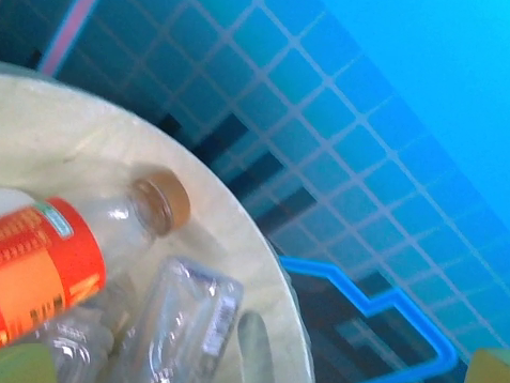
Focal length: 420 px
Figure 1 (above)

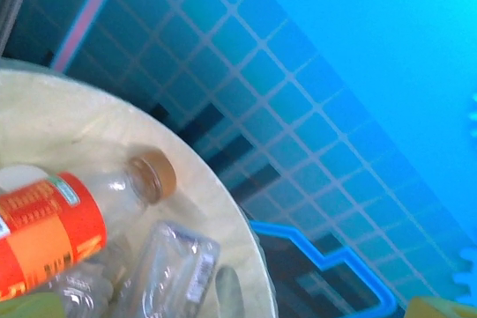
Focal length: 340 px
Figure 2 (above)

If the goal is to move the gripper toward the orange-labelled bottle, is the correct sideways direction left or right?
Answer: Left
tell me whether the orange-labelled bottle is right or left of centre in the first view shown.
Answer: Left
